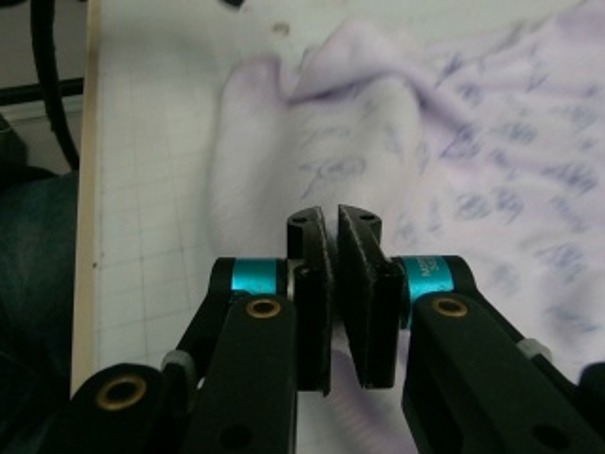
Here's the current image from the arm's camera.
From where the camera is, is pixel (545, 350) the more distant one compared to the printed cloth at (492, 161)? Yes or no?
no
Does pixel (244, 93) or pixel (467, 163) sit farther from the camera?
pixel (244, 93)
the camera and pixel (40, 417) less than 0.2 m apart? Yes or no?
no
